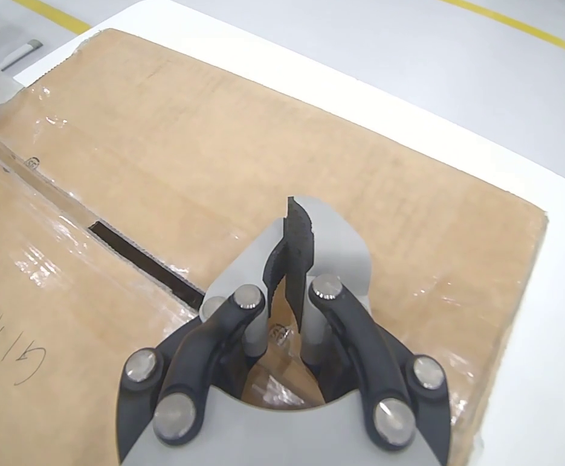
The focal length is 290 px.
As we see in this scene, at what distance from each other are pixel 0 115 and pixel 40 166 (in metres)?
0.065

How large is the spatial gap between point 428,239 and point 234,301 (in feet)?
0.294

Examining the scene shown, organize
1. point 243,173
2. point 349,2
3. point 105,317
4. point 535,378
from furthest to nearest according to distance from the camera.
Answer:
point 349,2 > point 535,378 > point 243,173 > point 105,317

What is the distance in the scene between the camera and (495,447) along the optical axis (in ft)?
0.717

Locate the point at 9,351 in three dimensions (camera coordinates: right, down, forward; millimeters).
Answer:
(-113, 49, 117)

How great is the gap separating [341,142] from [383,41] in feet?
5.301

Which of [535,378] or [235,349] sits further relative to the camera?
[535,378]

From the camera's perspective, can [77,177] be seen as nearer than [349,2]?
Yes

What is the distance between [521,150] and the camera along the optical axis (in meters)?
1.076

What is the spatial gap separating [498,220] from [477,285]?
0.035 m

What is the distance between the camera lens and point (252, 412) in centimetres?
6.2

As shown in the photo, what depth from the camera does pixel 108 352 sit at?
4.54 inches

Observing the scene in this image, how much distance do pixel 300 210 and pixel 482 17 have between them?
211.8 cm

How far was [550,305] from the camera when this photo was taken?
0.260m

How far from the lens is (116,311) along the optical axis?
0.122 meters

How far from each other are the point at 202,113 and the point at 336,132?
79 mm

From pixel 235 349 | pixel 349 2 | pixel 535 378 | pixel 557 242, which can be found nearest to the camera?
pixel 235 349

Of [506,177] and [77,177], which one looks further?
[506,177]

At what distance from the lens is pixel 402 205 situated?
0.437 feet

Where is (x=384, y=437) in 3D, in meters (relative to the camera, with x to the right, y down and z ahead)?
(0.019, 0.040, 0.055)

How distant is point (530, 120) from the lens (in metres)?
1.138

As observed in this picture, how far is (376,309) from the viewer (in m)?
0.115

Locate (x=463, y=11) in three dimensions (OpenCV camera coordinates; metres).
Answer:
(1.023, -1.254, 1.479)
